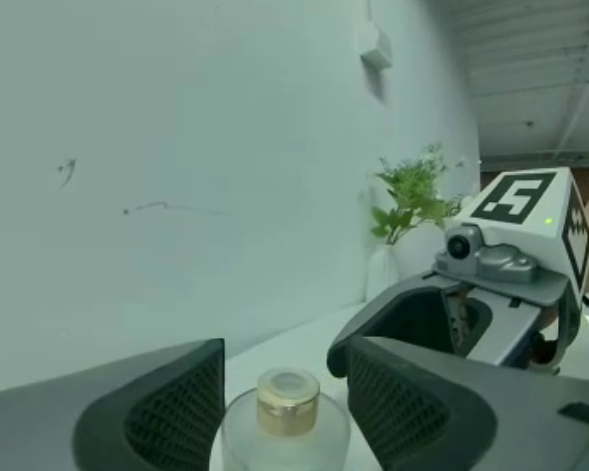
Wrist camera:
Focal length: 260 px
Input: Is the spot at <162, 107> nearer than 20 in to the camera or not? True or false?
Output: True
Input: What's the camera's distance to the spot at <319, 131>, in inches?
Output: Approx. 16.9 in
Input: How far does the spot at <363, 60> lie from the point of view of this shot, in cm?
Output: Approx. 53.0 cm
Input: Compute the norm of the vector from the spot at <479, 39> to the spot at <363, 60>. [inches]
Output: Approx. 97.8 in
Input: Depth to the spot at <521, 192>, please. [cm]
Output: Approx. 16.3 cm
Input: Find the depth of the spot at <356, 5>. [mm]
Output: Approx. 508 mm
